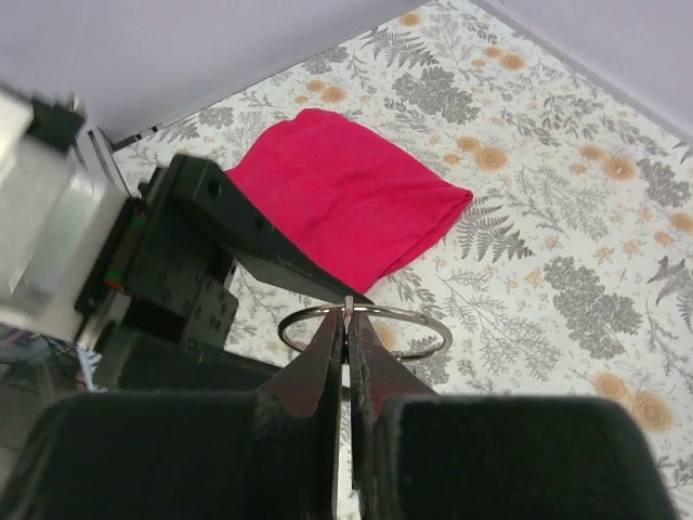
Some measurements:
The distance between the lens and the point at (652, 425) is 42 centimetres.
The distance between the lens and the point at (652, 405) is 43 centimetres.
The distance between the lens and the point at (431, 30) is 76 centimetres.
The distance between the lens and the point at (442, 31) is 76 centimetres.
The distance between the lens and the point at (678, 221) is 53 centimetres.
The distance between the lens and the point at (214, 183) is 18 centimetres.
